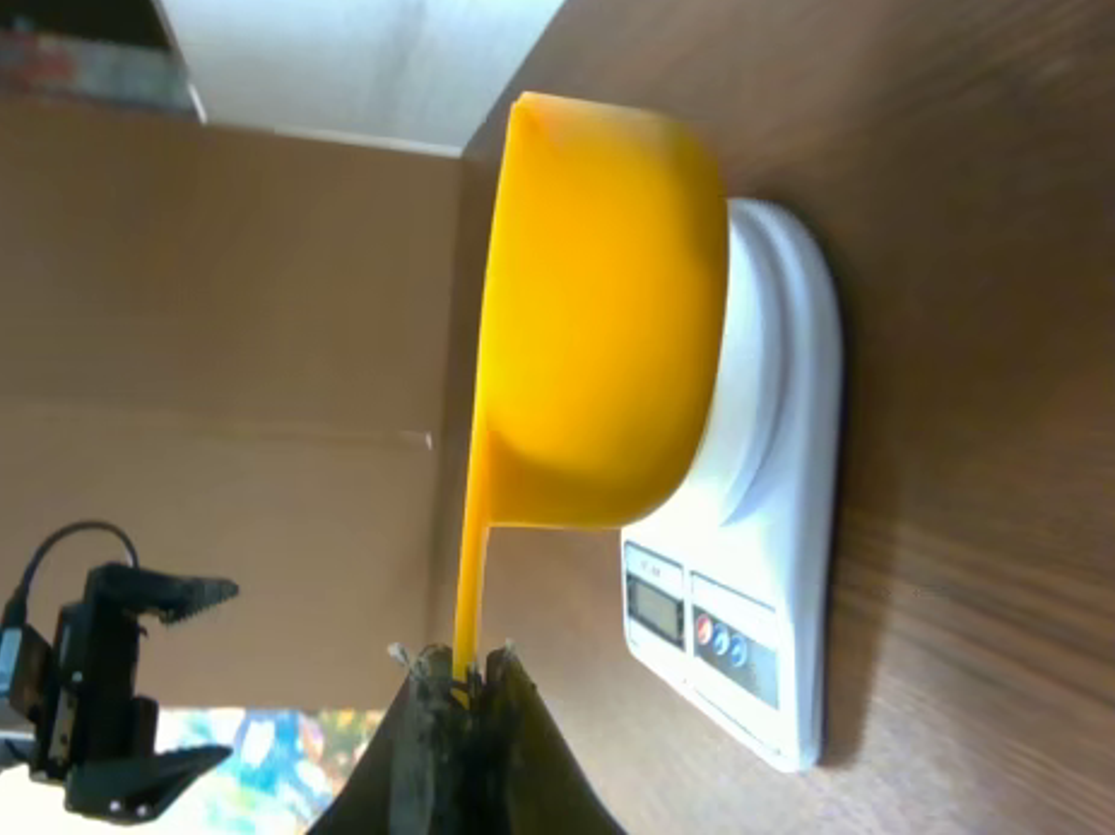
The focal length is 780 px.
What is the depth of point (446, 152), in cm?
113.2
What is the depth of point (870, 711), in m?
0.264
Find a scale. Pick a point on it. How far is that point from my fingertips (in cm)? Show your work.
Where the fingertips would meet: at (478, 687), depth ≈ 9.5 cm
Scale: at (723, 557), depth ≈ 31.7 cm
Forward = object depth - fingertip depth = 31.7 - 9.5 = 22.2 cm
Right of the fingertips ≈ 9.9 cm
Down from the fingertips ≈ 2.9 cm
Distance = √(forward² + right² + down²) = √(22.2² + 9.9² + 2.9²) = 24.5 cm
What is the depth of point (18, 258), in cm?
102.8
